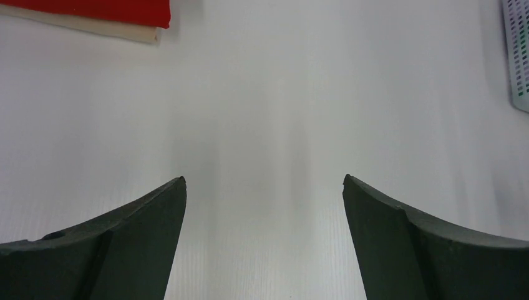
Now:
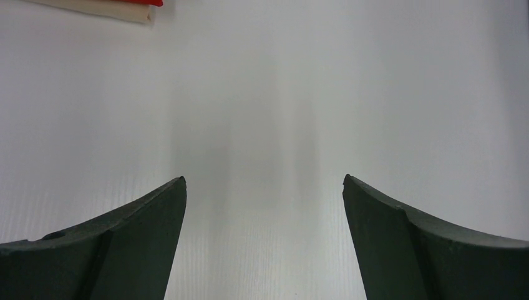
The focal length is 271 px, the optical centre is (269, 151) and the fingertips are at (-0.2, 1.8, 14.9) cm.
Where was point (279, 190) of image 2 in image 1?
[273, 196]
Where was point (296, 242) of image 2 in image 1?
[290, 246]
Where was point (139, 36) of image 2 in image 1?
[143, 54]
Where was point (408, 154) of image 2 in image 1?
[397, 160]
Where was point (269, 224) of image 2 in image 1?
[264, 228]
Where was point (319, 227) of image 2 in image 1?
[312, 232]
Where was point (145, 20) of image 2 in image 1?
[152, 40]
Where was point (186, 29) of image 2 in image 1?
[189, 48]
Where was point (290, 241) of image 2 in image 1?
[285, 245]
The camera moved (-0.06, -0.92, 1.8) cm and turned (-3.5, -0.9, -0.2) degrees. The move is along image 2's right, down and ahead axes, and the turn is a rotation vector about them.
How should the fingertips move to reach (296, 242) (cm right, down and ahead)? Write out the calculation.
Same point in image 1: (290, 246)
Lens distortion: small
With the camera's turn undone = (290, 246) rotated by (3.5, 0.9, 0.2) degrees = (294, 228)
Parallax in y = 228 - 242 = -14 px
Pixels from centre = 228 - 151 = 77 px
Depth = (focal length * move down - pixels from centre * move ahead) / parallax = (271 * (-0.92) - 77 * 1.8) / (-14) = (-249.32 - 138.6) / (-14) = -387.92 / (-14) = 27.7 cm
Right of the camera = (x - centre x) * depth / focal length = (296 - 269) * 27.7 / 271 = 2.8 cm
Down from the camera = (y - centre y) * depth / focal length = (242 - 151) * 27.7 / 271 = 9.3 cm
From the fingertips = (right, down, depth) - fingertips = (2.8, 9.3, 27.7) - (-0.2, 1.8, 14.9) = (3.0, 7.5, 12.8) cm
Between the fingers? no
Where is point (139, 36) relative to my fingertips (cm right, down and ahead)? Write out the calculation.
Same point in image 1: (143, 54)
Lens distortion: small
With the camera's turn undone = (143, 54) rotated by (3.5, 0.9, 0.2) degrees = (146, 35)
Parallax in x = 146 - 139 = 7 px, too small to triangulate
Estimated depth ~ 26.7 cm
Right of the camera = (x - centre x) * depth / focal length = (139 - 269) * 26.7 / 271 = -12.8 cm
Down from the camera = (y - centre y) * depth / focal length = (36 - 151) * 26.7 / 271 = -11.3 cm
From the fingertips = (right, down, depth) - fingertips = (-12.8, -11.3, 26.7) - (-0.2, 1.8, 14.9) = (-12.6, -13.1, 11.8) cm
Between the fingers? no
